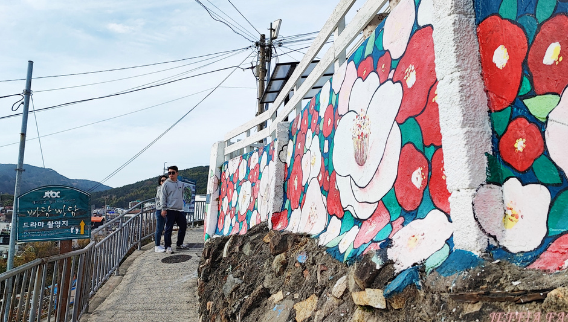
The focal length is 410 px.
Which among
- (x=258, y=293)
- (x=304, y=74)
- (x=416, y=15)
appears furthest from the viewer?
(x=304, y=74)

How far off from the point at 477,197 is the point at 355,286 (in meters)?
0.90

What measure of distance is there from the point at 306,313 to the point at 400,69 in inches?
74.8

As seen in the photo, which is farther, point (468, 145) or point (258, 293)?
point (258, 293)

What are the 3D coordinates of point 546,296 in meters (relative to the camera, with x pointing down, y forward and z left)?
(0.57, 1.75, -1.11)

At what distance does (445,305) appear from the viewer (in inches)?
79.7

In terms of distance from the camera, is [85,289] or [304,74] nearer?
[85,289]

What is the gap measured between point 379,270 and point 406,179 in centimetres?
70

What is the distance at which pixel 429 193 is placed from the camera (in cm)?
264

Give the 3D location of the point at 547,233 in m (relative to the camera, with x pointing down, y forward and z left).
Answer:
(0.35, 2.00, -1.28)

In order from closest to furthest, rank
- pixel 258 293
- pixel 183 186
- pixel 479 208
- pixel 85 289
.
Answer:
pixel 479 208
pixel 258 293
pixel 85 289
pixel 183 186

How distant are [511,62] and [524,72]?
0.11 m

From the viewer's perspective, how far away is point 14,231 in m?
4.33

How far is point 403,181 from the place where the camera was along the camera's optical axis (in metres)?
2.88

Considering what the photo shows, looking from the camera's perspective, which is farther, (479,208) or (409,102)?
(409,102)

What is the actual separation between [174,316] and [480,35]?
457 cm

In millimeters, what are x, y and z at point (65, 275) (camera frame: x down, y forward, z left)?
(1088, 3901, 2081)

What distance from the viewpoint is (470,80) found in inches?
93.0

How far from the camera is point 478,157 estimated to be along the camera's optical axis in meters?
2.27

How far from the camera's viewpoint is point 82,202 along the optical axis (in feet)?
14.2

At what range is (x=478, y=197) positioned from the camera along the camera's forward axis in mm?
2235

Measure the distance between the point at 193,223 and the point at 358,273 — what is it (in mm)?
11564

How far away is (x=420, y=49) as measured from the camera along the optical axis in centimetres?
278
